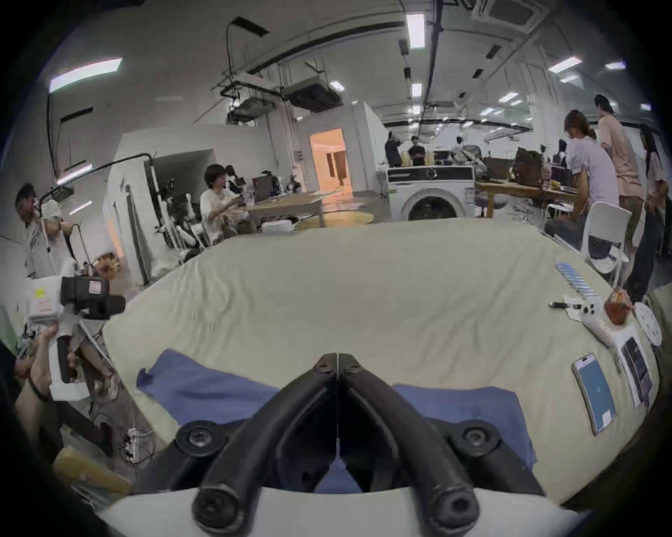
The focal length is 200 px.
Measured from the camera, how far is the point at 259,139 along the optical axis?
16.572 feet

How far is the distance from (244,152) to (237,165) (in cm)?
51.4

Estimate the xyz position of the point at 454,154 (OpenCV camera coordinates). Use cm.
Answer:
(92.7, -89.4, 121.0)

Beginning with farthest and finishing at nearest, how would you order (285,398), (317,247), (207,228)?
(207,228) > (317,247) > (285,398)

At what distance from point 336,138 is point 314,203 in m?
5.588

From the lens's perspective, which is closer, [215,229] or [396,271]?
[396,271]

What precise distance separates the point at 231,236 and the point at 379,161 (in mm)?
5774

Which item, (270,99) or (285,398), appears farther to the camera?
(270,99)

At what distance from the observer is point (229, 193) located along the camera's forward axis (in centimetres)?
177.2

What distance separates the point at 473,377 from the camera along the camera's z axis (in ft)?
0.715

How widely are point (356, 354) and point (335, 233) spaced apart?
0.761 metres

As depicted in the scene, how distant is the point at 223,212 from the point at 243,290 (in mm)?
1313

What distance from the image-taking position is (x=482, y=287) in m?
0.389

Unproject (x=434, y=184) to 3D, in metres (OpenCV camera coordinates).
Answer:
(0.626, -0.539, 1.092)

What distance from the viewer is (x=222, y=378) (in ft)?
0.916

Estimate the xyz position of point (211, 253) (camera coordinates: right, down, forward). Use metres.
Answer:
(-0.768, -0.092, 1.072)

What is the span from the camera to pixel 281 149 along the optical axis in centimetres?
535.5

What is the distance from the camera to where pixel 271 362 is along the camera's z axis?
0.321 metres

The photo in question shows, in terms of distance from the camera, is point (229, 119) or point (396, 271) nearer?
point (396, 271)

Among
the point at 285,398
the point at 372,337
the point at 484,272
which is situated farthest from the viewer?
the point at 484,272

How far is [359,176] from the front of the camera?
5803 millimetres

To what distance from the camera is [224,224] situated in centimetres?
160.9

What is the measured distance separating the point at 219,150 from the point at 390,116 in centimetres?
577.8
